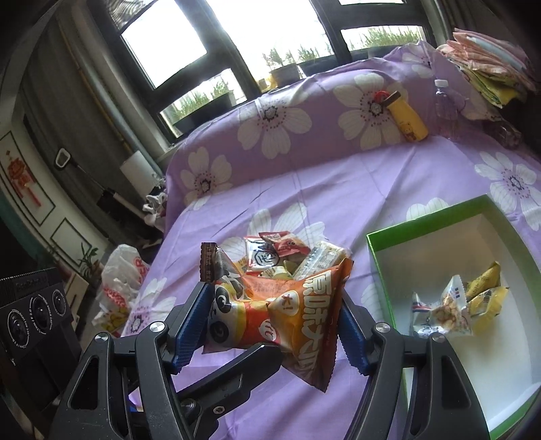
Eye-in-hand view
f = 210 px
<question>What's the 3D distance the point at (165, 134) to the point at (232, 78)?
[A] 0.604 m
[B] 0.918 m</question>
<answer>[A]</answer>
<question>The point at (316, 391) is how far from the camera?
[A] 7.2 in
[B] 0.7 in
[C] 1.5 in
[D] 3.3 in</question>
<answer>[A]</answer>
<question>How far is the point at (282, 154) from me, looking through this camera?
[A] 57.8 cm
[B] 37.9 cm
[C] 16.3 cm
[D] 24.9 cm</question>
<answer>[A]</answer>
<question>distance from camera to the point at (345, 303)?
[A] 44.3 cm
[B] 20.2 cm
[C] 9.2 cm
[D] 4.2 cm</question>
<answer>[C]</answer>
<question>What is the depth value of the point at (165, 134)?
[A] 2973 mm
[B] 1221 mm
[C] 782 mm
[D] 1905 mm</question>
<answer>[B]</answer>
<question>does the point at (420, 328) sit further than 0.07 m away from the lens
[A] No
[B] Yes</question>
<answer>[B]</answer>
